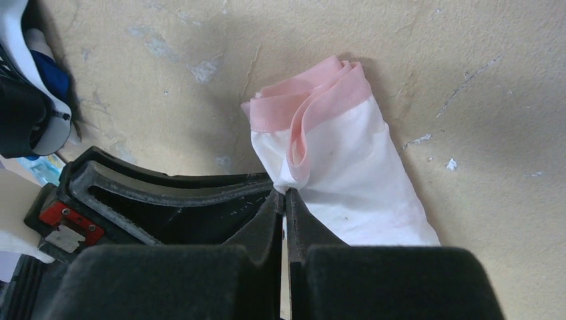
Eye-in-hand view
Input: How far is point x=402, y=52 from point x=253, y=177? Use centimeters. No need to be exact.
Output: Roughly 10 cm
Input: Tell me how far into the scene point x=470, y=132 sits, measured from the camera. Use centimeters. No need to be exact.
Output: Roughly 14 cm
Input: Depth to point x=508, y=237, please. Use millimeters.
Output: Roughly 165 mm
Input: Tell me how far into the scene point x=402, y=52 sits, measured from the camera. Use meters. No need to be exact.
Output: Roughly 0.14 m
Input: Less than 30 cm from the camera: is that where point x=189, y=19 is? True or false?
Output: True
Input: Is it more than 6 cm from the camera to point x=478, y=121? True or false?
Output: True
